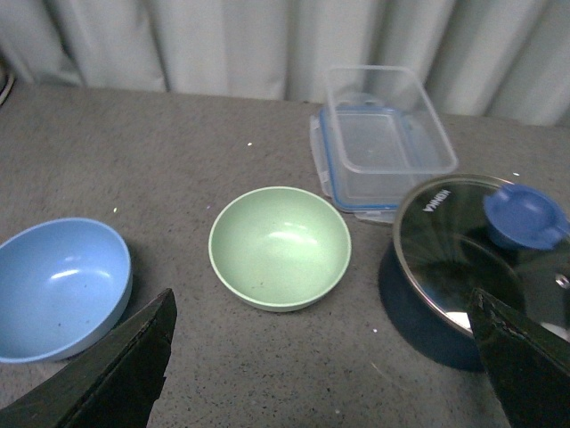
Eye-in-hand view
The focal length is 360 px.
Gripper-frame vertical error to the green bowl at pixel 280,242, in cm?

It's 15.1 cm down in the gripper's frame.

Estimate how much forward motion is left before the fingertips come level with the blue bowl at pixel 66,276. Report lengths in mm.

Something like 200 mm.

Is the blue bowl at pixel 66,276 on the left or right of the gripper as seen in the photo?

From what I can see, left.

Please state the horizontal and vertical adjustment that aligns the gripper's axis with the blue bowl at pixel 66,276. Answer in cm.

Shift 22.9 cm left and 15.9 cm down.

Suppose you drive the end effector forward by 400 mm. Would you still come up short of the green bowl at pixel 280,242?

No

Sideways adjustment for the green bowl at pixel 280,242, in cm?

About 1.5 cm left, I think.

